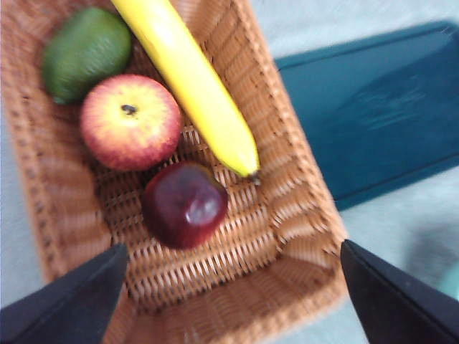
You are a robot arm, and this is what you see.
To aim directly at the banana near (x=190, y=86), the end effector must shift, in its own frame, up.
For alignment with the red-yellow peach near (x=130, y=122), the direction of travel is left.
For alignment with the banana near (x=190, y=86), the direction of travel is left.
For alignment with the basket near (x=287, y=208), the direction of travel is right.
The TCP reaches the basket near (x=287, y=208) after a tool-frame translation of 4 cm to the right, 5 cm down and 13 cm forward.
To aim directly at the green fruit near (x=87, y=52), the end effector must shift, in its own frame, up.
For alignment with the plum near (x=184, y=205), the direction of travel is left.
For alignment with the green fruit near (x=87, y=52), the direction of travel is left.
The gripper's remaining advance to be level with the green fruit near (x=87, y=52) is 15 cm.
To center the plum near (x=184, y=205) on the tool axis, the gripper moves 4 cm to the left and 3 cm down.
